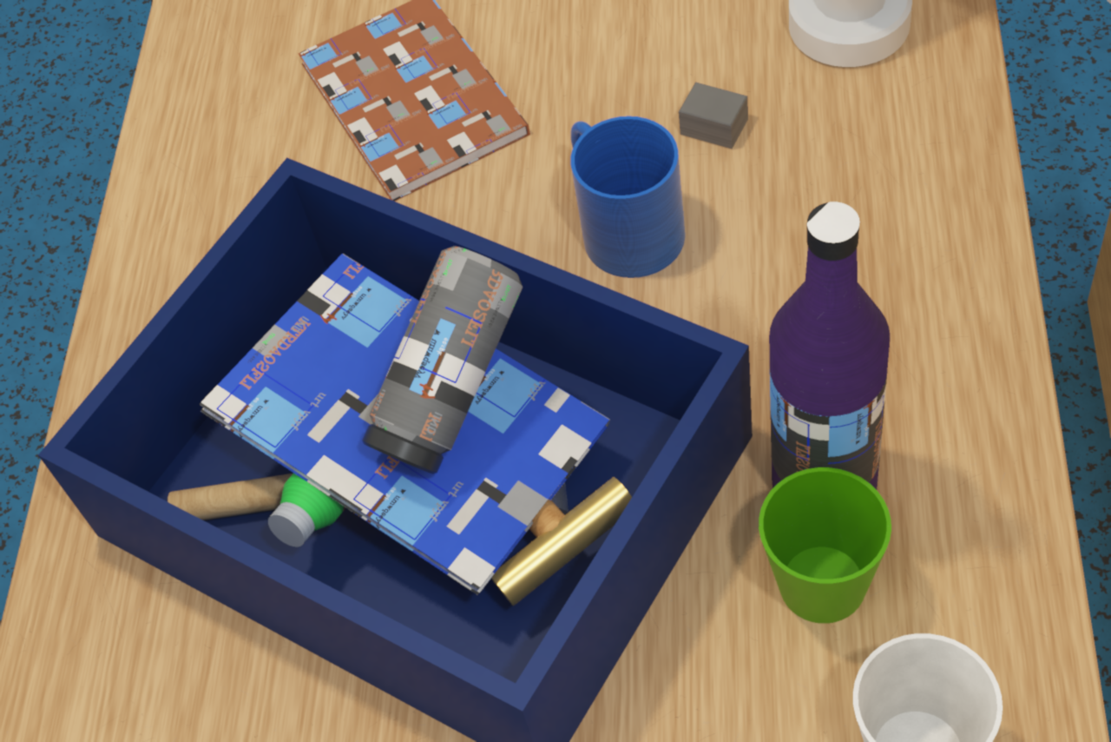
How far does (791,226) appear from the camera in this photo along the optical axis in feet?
4.377

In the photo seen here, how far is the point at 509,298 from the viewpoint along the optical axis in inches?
44.17

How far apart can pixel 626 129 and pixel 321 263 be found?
275 millimetres

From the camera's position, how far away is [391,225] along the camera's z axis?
124.3cm

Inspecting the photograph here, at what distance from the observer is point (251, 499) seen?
1221 millimetres

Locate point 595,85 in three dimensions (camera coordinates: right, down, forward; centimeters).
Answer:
(3.5, -25.0, 144.5)

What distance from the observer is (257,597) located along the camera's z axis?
113.3 cm

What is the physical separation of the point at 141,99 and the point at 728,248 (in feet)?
1.856

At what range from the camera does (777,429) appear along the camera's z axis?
1.112 m

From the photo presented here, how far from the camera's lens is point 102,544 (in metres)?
1.244

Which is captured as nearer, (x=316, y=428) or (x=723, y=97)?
(x=316, y=428)

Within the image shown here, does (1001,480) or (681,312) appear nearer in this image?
(1001,480)

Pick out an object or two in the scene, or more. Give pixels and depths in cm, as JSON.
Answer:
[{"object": "bottle", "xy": [828, 360], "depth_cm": 101.7}, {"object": "book", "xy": [413, 96], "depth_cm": 144.5}]

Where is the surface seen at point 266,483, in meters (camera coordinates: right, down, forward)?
(-0.215, 0.083, 1.223)

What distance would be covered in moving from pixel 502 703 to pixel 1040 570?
0.396 m

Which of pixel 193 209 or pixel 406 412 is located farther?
pixel 193 209

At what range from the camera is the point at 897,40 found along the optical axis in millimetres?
1411

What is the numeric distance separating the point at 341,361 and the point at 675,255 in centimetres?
29.7
